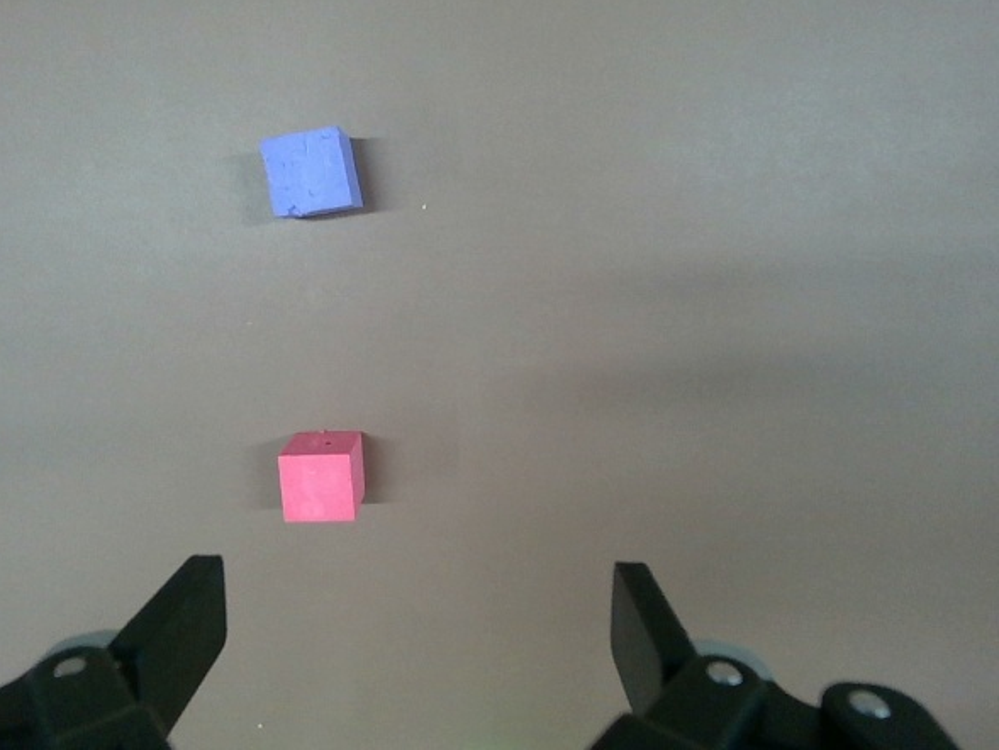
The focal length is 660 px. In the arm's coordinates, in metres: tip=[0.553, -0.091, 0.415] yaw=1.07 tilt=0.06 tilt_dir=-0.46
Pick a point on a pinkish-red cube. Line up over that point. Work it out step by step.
Pinkish-red cube: at (323, 477)
Going straight down, the gripper lands at: (449, 352)
Error right in the picture ≈ -0.104 m
Error up in the picture ≈ -0.095 m
Picture right, in the arm's axes = (cos(yaw), sin(yaw)) = (cos(1.07), sin(1.07)) = (0.480, 0.877)
Picture up, in the arm's axes = (-sin(yaw), cos(yaw)) = (-0.877, 0.480)
Move = error right × picture right + error up × picture up = -0.104 × (0.480, 0.877) + (-0.095) × (-0.877, 0.480) = (0.033, -0.137) m
Target = tip + move = (0.553, -0.091) + (0.033, -0.137) = (0.586, -0.228) m
Length of the move = √(0.033² + (-0.137)²) = 0.141 m
Lined up to begin with (within 0.02 m)? 0.141 ≥ 0.02, so no
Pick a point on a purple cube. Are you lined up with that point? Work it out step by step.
Purple cube: at (311, 163)
Going straight down, the gripper lands at: (449, 352)
Error right in the picture ≈ -0.101 m
Error up in the picture ≈ 0.155 m
Picture right, in the arm's axes = (cos(yaw), sin(yaw)) = (cos(1.07), sin(1.07)) = (0.480, 0.877)
Picture up, in the arm's axes = (-sin(yaw), cos(yaw)) = (-0.877, 0.480)
Move = error right × picture right + error up × picture up = -0.101 × (0.480, 0.877) + 0.155 × (-0.877, 0.480) = (-0.184, -0.014) m
Target = tip + move = (0.553, -0.091) + (-0.184, -0.014) = (0.369, -0.105) m
Length of the move = √((-0.184)² + (-0.014)²) = 0.185 m
Lined up (within 0.02 m)? 0.185 ≥ 0.02, so no
